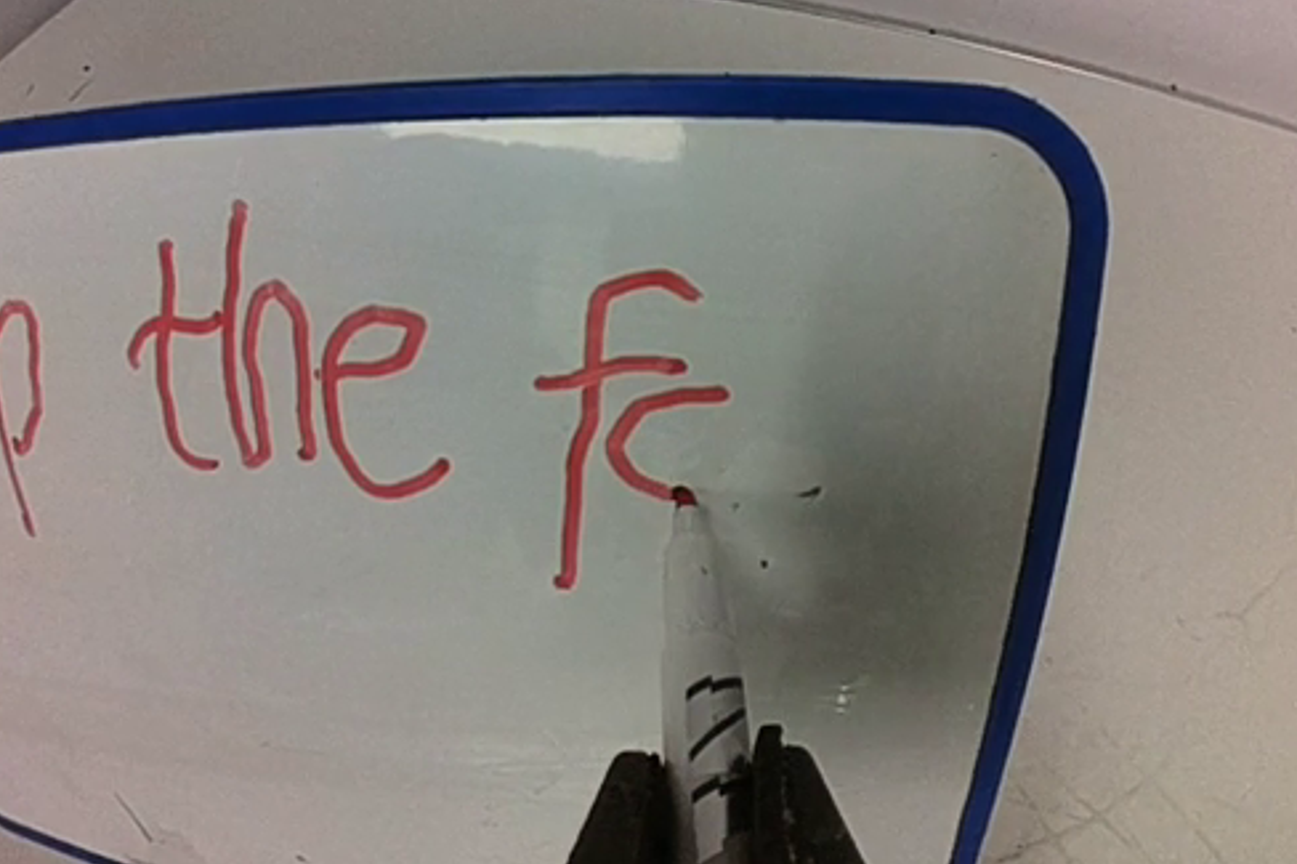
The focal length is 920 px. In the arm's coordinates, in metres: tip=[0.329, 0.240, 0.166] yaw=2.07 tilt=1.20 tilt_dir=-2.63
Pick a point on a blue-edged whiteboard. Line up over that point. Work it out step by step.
Blue-edged whiteboard: pixel (490, 596)
Spot straight below the gripper: (725, 792)
Error right in the picture: about -0.041 m
Error up in the picture: about 0.044 m
Picture right, in the arm's axes = (cos(yaw), sin(yaw)) = (cos(2.07), sin(2.07)) = (-0.479, 0.878)
Picture up, in the arm's axes = (-sin(yaw), cos(yaw)) = (-0.878, -0.479)
Move = error right * picture right + error up * picture up = -0.041 * (-0.479, 0.878) + 0.044 * (-0.878, -0.479) = (-0.019, -0.057) m
New position = tip + move = (0.329, 0.240) + (-0.019, -0.057) = (0.310, 0.183) m
Length of the move = sqrt((-0.019)^2 + (-0.057)^2) = 0.060 m
Already lined up (within 0.02 m)? 0.060 >= 0.02, so no
